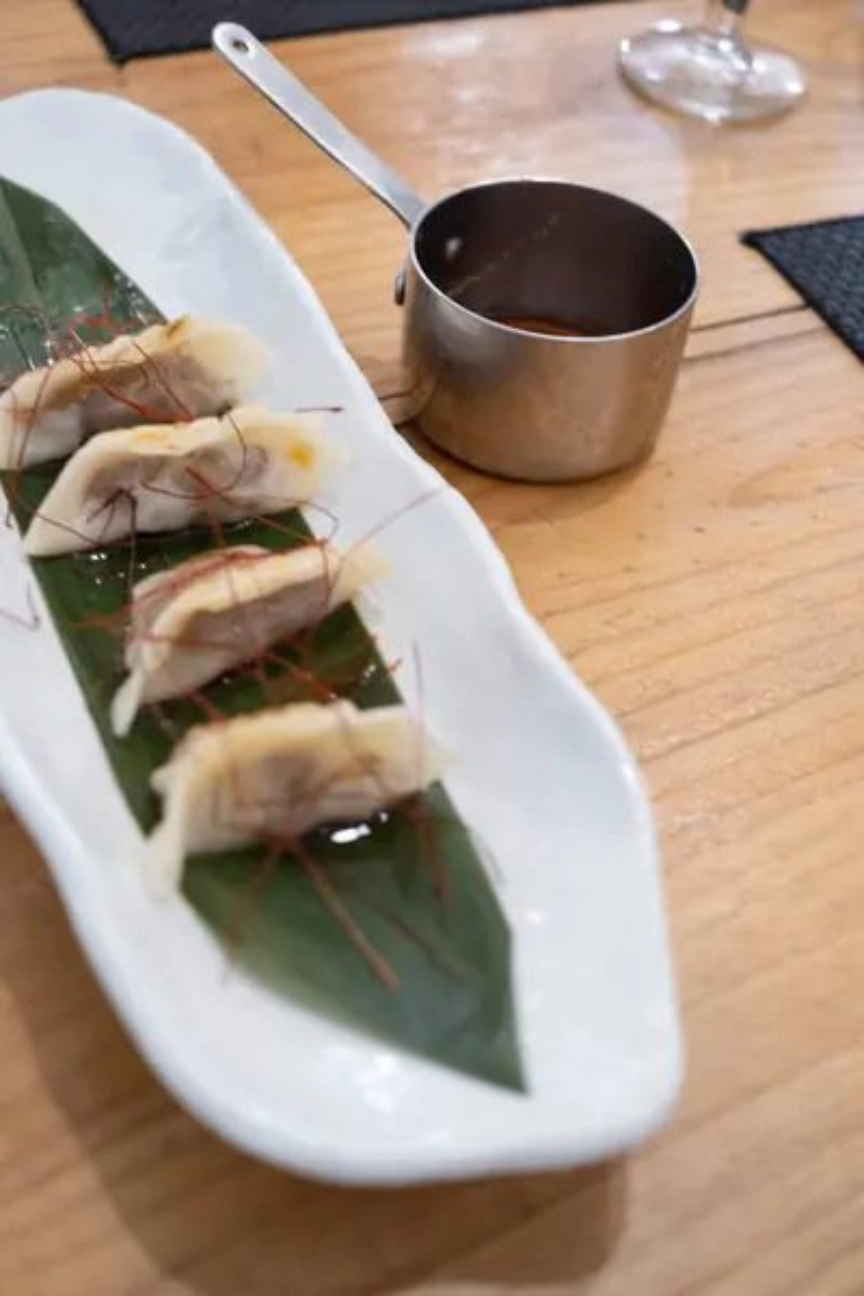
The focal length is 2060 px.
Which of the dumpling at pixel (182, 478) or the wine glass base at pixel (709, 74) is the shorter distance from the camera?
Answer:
the dumpling
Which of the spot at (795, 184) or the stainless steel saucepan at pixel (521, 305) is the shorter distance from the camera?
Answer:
the stainless steel saucepan at pixel (521, 305)
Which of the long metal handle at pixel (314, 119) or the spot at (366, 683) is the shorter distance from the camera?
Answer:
the spot at (366, 683)
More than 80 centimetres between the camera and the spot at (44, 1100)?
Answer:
no
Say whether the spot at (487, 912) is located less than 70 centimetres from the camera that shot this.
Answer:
yes
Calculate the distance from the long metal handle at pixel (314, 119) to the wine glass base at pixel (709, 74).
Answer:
21.9 centimetres
